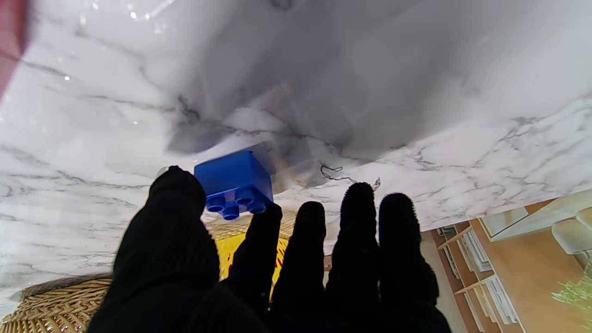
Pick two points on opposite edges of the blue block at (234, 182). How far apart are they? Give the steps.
True size ≈ 3.1 cm
Edge pixels: (225, 155), (244, 212)
Size in pixels = √((244 - 225)² + (212 - 155)²) = 60 px
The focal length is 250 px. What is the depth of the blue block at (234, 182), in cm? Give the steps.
Distance from the camera = focal length · true size / size in pixels = 250 · 3.1 / 60 = 12.9 cm
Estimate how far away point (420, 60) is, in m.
0.094
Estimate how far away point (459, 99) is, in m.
0.117
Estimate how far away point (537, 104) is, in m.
0.131
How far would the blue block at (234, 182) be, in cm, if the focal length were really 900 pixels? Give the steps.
Distance from the camera = focal length · true size / size in pixels = 900 · 3.1 / 60 = 46.5 cm
